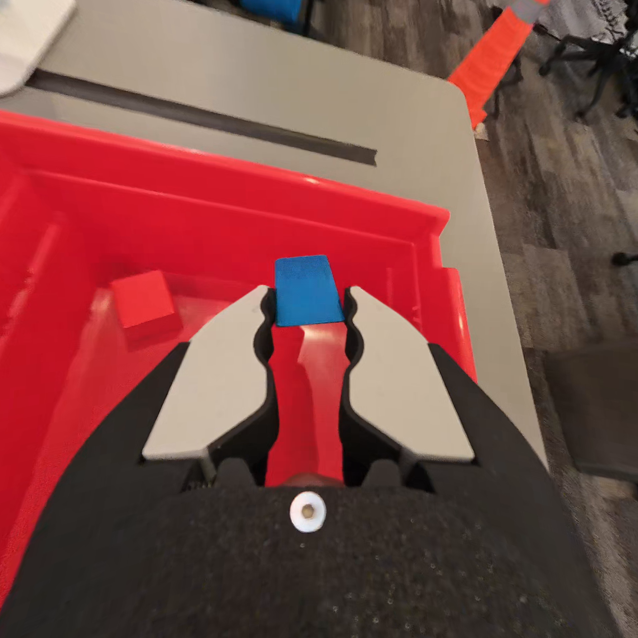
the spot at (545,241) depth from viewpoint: 1375 mm
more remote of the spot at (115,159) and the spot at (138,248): The spot at (138,248)
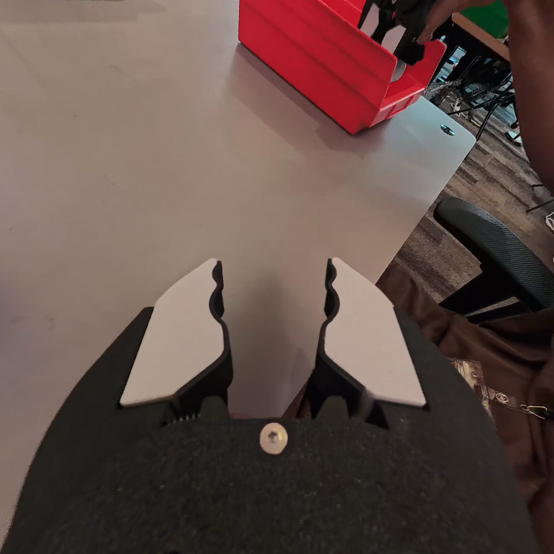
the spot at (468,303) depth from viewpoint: 419 mm
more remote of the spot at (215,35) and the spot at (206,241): The spot at (215,35)
